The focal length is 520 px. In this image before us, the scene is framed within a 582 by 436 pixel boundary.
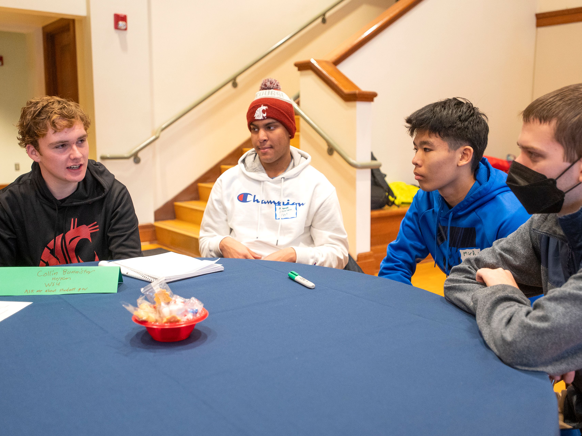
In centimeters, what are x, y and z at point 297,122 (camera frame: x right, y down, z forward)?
(6, -94, 511)

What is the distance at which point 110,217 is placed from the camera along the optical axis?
78.3 inches

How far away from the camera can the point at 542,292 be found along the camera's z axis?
1.26m

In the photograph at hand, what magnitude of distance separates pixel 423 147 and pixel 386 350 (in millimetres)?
982

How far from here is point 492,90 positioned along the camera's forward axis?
214 inches

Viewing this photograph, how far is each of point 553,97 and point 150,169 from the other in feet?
13.0

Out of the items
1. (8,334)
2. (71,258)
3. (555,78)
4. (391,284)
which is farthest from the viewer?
(555,78)

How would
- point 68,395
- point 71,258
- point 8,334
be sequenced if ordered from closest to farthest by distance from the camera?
point 68,395
point 8,334
point 71,258

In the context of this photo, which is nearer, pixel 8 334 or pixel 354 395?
pixel 354 395

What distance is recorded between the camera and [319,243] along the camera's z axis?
219 centimetres

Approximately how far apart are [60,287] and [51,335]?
31cm

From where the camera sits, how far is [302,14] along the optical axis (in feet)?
17.7

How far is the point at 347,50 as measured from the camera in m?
4.05

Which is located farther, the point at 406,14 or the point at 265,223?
the point at 406,14

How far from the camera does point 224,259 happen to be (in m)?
1.70

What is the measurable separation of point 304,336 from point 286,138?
53.3 inches

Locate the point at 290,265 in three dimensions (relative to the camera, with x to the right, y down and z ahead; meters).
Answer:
(0.00, 0.15, 1.61)

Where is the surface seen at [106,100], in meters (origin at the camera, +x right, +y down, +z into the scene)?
(-1.50, -0.96, 4.23)

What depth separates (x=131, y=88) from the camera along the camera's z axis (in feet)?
14.3

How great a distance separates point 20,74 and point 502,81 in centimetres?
678

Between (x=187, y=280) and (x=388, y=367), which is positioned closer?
(x=388, y=367)

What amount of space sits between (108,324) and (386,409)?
0.63 m

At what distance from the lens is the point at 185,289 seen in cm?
135
